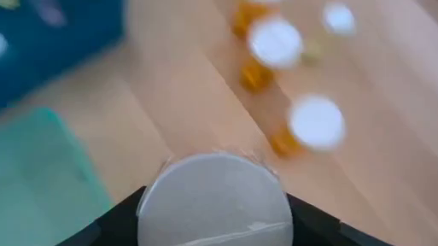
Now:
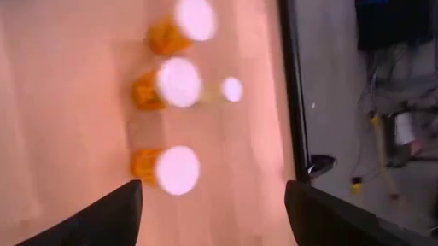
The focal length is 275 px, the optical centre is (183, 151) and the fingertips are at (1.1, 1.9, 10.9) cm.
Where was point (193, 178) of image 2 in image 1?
[339, 123]
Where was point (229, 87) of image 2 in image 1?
[333, 20]
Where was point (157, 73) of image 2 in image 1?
[250, 47]
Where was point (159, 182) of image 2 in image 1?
[301, 143]
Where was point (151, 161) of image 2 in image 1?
[285, 127]
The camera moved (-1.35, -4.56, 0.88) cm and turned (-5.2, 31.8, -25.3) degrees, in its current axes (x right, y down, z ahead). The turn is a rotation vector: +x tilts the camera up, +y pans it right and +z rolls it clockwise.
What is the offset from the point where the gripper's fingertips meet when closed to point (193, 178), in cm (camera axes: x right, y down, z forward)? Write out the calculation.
Match in image 1: (339, 123)
Lens distortion: small
With the camera's turn undone = (339, 123) rotated by (5.2, -31.8, 25.3) degrees = (179, 133)
Parallax in y = 133 - 178 = -45 px
Pixels from centre = 133 - 151 = -18 px
Depth = (focal length · move down - pixels from centre · move ahead) / parallax = (275 · (-4.56) - (-18) · 0.88) / (-45) = (-1254 - (-15.84)) / (-45) = -1238.16 / (-45) = 27.5 cm
Right of the camera = (x - centre x) · depth / focal length = (193 - 183) · 27.5 / 275 = 1.0 cm
Down from the camera = (y - centre y) · depth / focal length = (178 - 151) · 27.5 / 275 = 2.7 cm
From the fingertips = (right, down, depth) - fingertips = (1.0, 2.7, 27.5) - (1.1, 1.9, 10.9) = (-0.1, 0.8, 16.6) cm
Would the fingertips close on that exact spot? no
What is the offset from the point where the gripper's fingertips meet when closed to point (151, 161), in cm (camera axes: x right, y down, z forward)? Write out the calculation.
Match in image 1: (285, 127)
Lens distortion: small
With the camera's turn undone = (285, 127) rotated by (5.2, -31.8, 25.3) degrees = (138, 115)
Parallax in y = 115 - 161 = -46 px
Pixels from centre = 115 - 151 = -36 px
Depth = (focal length · move down - pixels from centre · move ahead) / parallax = (275 · (-4.56) - (-36) · 0.88) / (-46) = (-1254 - (-31.68)) / (-46) = -1222.32 / (-46) = 26.6 cm
Right of the camera = (x - centre x) · depth / focal length = (151 - 183) · 26.6 / 275 = -3.1 cm
Down from the camera = (y - centre y) · depth / focal length = (161 - 151) · 26.6 / 275 = 1.0 cm
From the fingertips = (right, down, depth) - fingertips = (-3.1, 1.0, 26.6) - (1.1, 1.9, 10.9) = (-4.2, -0.9, 15.7) cm
Would the fingertips close on that exact spot? no
